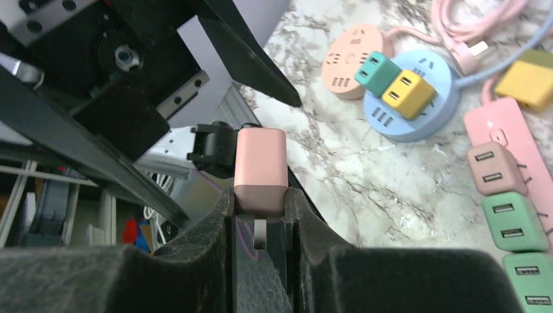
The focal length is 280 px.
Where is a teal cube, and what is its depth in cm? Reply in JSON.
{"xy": [519, 236], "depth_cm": 19.5}
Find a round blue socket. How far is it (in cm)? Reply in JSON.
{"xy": [403, 130], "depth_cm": 32.6}
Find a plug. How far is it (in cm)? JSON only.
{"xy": [409, 94], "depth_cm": 28.6}
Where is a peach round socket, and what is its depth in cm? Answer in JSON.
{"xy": [362, 39], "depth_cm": 40.7}
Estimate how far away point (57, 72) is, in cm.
15.5
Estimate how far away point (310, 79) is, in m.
0.519
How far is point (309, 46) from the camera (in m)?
0.544
